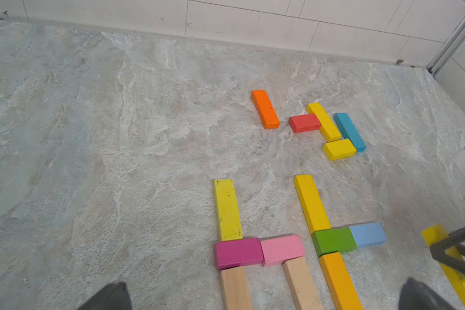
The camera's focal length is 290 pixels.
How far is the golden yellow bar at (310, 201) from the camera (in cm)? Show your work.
Physical span: about 8.3 cm
Edges: (301, 175), (320, 229)
Span in the image = sqrt((320 - 301)^2 + (229 - 175)^2) = 57 px
Depth = focal length * physical span / span in the image = 290 * 8.3 / 57 = 42.2 cm
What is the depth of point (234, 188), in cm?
43.7
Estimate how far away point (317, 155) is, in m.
0.525
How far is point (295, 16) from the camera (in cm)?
69.2
